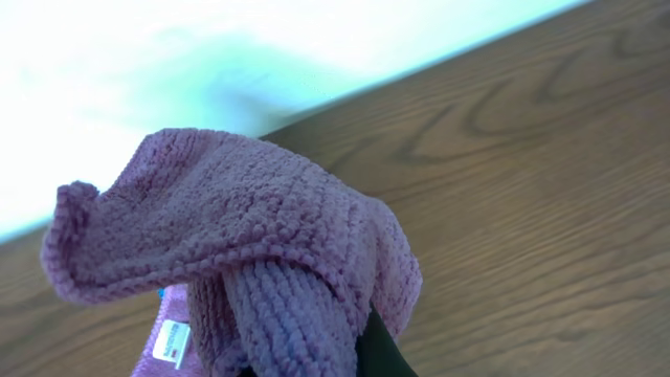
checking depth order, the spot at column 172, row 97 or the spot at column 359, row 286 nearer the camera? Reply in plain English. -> I'd say the spot at column 359, row 286.
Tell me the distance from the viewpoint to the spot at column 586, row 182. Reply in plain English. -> Its depth is about 0.386 m.
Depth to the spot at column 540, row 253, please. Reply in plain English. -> Depth: 0.358 m.
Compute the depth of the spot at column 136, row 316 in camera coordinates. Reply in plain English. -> Roughly 0.358 m.
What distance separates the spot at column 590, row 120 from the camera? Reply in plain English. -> About 0.416 m.
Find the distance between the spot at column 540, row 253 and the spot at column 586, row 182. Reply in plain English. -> Estimated: 0.107 m.
